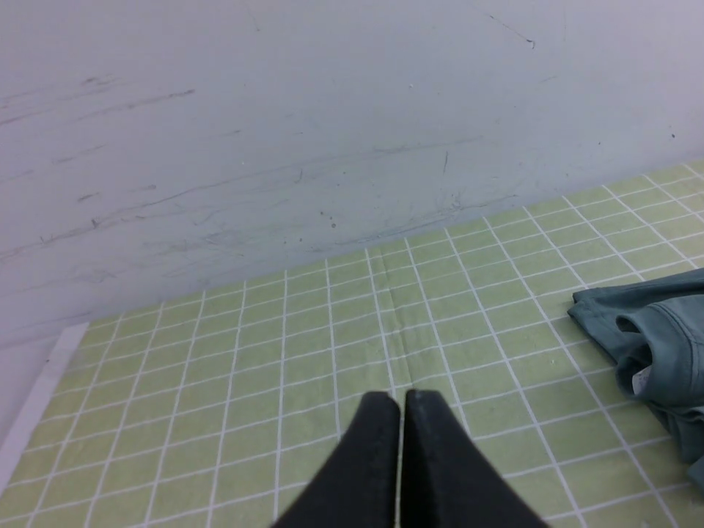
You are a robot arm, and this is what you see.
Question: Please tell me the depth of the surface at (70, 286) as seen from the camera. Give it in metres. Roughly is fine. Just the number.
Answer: 0.74

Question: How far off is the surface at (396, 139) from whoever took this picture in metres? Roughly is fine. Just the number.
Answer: 0.70

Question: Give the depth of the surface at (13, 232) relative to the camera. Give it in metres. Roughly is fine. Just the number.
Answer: 0.70

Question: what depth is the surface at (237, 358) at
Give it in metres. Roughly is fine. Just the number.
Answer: 0.63

